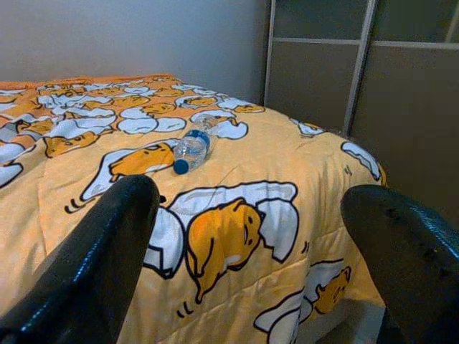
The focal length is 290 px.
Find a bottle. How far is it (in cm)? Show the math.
Pixel: (195, 146)
Endpoints: (184, 136), (208, 155)
Size in pixels = √((208 − 184)² + (155 − 136)²) = 31 px
True size ≈ 6.3 cm
Depth = focal length × true size ÷ size in pixels = 290 × 6.3 ÷ 31 = 58.9 cm
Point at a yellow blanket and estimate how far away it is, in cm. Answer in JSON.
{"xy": [252, 254], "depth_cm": 50.1}
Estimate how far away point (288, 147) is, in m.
0.68
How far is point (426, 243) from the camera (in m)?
0.07
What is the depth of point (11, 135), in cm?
72.2
